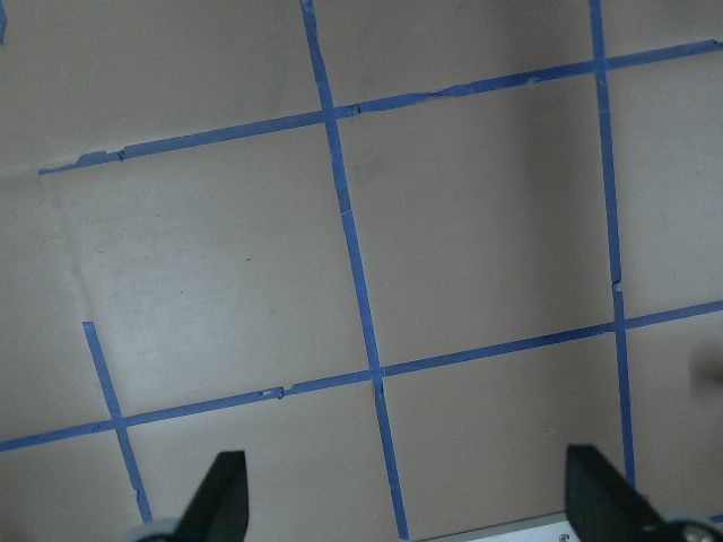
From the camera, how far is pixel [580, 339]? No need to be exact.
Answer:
Estimated at 51 cm.
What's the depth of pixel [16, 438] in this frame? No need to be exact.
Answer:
It's 49 cm away.
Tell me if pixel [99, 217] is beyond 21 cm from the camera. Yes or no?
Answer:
yes
